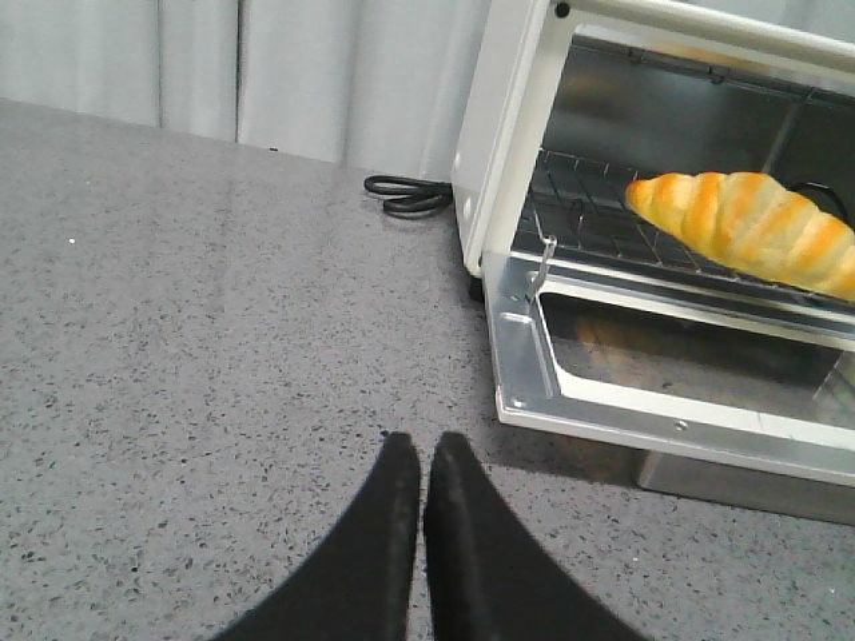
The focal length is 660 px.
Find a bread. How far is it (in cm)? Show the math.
Location: (748, 227)
Opposite edges: (732, 269), (764, 174)
Size in pixels = sqrt((764 - 732)^2 + (269 - 174)^2) = 100 px
True size ≈ 5.9 cm
Depth = focal length * true size / size in pixels = 660 * 5.9 / 100 = 38.9 cm
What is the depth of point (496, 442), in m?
0.321
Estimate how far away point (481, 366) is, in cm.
38.1
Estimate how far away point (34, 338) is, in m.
0.323
